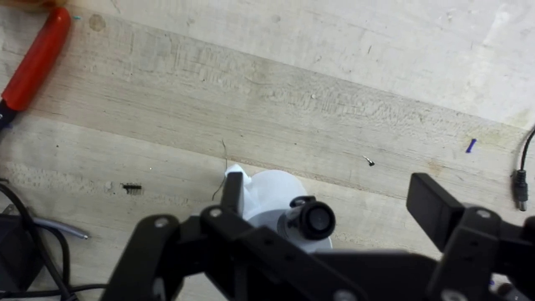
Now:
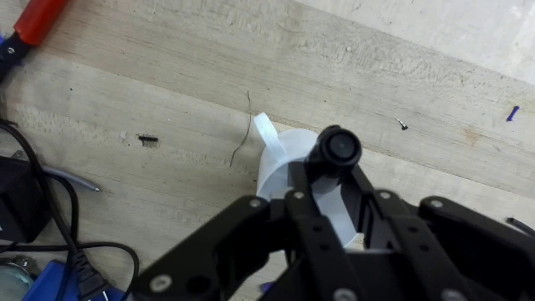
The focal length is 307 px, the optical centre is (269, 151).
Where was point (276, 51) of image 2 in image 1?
[247, 102]
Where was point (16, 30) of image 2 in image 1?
[3, 98]
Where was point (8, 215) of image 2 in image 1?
[2, 270]
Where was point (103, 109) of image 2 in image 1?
[88, 162]
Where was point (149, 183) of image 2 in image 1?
hidden
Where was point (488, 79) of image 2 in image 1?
[445, 116]
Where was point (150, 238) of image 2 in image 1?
hidden
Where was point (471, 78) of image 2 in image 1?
[429, 116]
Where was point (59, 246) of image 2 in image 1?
[52, 291]
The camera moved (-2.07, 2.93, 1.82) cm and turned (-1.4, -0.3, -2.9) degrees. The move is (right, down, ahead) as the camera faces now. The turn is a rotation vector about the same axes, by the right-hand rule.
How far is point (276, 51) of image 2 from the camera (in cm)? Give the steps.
In image 1: (247, 102)
Lens distortion: small
Without the rotation = (247, 102) rotated by (1.4, 0.3, 2.9) degrees = (251, 93)
Disparity in y = 93 - 51 = 42 px
Pixels from centre = 93 - 151 = -58 px
Depth = (focal length * move down - pixels from centre * move ahead) / disparity = (307 * 2.93 - (-58) * 1.82) / 42 = (899.51 - (-105.56)) / 42 = 1005.07 / 42 = 23.9 cm
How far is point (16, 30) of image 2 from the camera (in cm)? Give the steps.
In image 1: (3, 98)
Lens distortion: small
Without the rotation = (3, 98) rotated by (1.4, 0.3, 2.9) degrees = (8, 77)
Disparity in y = 77 - 30 = 47 px
Pixels from centre = 77 - 151 = -74 px
Depth = (focal length * move down - pixels from centre * move ahead) / disparity = (307 * 2.93 - (-74) * 1.82) / 47 = (899.51 - (-134.68)) / 47 = 1034.19 / 47 = 22.0 cm
